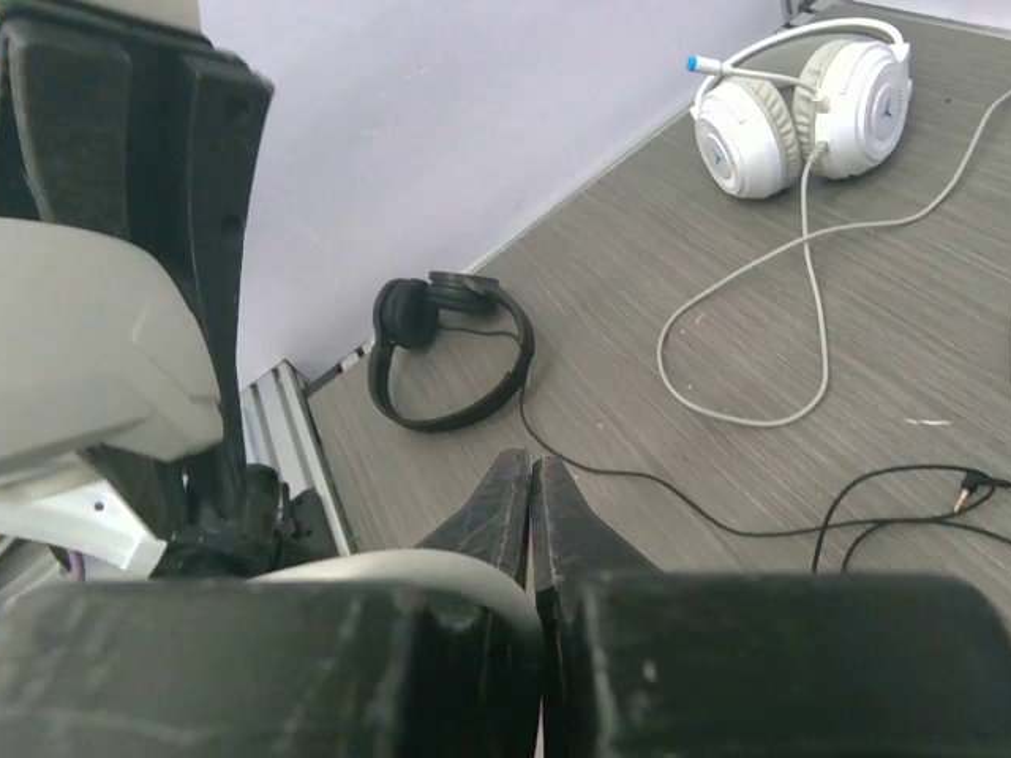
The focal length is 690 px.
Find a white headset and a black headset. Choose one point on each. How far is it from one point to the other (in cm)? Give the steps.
White headset: pixel (841, 125), depth ≈ 50.6 cm
Black headset: pixel (413, 300), depth ≈ 64.0 cm
Gap in the image plane ≈ 36.2 cm
Depth gap = 64.0 - 50.6 = 13.4 cm
Straight-line distance = √(gap in the image plane² + depth gap²) = √(36.2² + 13.4²) = 38.6 cm
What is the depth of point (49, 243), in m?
0.108
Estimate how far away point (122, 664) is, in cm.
3.2
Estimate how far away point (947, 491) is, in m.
0.390
